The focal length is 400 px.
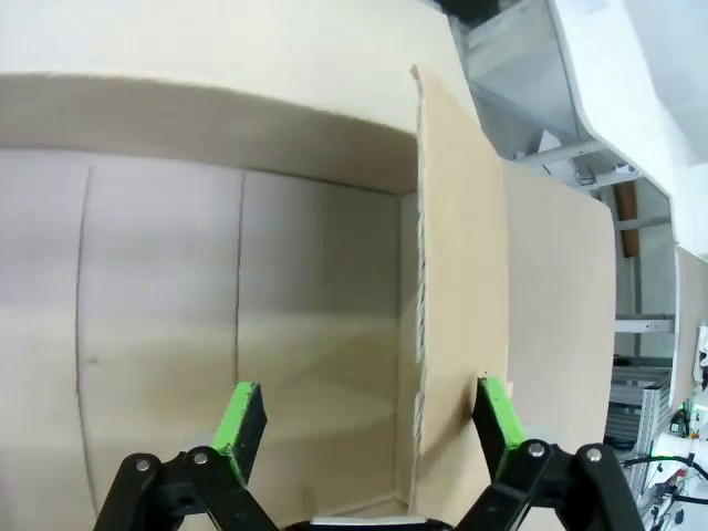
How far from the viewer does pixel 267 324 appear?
0.234 m

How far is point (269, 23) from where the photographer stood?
15.6cm

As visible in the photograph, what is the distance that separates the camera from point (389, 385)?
0.861ft

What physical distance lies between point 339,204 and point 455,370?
0.509 feet

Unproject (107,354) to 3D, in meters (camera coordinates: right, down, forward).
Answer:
(-0.134, 0.043, 0.196)

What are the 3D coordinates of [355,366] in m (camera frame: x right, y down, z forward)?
(0.005, 0.057, 0.254)

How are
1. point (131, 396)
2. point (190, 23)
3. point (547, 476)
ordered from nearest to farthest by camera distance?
1. point (547, 476)
2. point (190, 23)
3. point (131, 396)

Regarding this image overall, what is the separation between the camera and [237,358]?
226 millimetres

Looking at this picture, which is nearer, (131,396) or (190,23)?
(190,23)

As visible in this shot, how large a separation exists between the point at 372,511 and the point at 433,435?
173mm

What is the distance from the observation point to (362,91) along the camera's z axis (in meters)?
0.172

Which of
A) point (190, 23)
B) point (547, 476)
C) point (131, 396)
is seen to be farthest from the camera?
point (131, 396)

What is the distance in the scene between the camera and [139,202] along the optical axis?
8.25 inches

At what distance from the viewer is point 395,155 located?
21.1 centimetres

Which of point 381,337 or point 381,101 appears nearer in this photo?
point 381,101

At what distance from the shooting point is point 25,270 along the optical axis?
0.593ft

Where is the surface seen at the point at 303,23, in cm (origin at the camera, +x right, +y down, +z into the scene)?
(-2.1, -11.9, 16.3)

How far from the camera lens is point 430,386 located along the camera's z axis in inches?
4.55

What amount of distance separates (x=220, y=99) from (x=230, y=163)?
0.243ft

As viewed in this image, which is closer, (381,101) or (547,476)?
(547,476)

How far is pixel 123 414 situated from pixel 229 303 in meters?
0.091

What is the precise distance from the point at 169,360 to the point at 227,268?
0.063 metres
